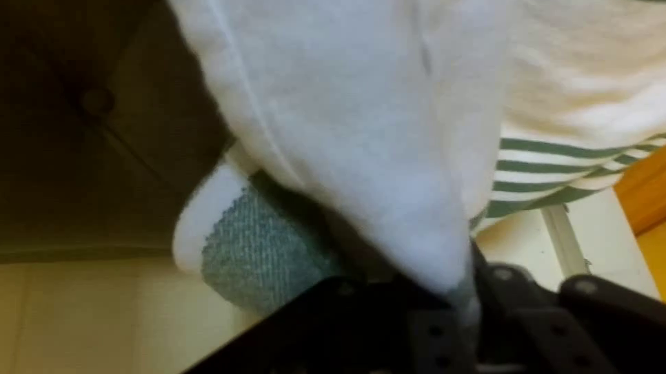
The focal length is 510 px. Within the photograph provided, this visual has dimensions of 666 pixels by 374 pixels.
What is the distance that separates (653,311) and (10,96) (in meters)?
0.365

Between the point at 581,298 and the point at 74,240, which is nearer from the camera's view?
the point at 581,298

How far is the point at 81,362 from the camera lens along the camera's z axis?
397mm

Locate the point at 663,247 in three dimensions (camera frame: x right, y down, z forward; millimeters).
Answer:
(1629, 299, 2463)

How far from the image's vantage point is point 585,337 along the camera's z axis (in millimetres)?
94

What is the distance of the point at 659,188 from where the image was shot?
213.9 centimetres

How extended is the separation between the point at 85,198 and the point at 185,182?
66 millimetres

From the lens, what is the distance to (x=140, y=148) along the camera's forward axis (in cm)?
35.2

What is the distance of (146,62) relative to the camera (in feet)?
1.157

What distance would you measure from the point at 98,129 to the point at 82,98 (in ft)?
0.074

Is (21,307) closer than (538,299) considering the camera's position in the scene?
No

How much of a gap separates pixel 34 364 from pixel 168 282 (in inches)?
4.39

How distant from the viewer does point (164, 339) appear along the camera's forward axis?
1.371 feet

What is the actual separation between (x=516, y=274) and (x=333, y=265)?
0.158 feet

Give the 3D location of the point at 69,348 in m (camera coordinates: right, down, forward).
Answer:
(-0.206, 0.127, 0.399)

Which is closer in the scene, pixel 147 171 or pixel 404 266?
pixel 404 266

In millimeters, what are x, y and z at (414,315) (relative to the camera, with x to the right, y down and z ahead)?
(16, 26, 102)

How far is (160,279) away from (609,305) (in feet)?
1.278

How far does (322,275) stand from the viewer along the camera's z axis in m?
0.140

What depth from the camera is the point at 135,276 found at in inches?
17.03

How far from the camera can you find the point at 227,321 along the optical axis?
1.422 ft
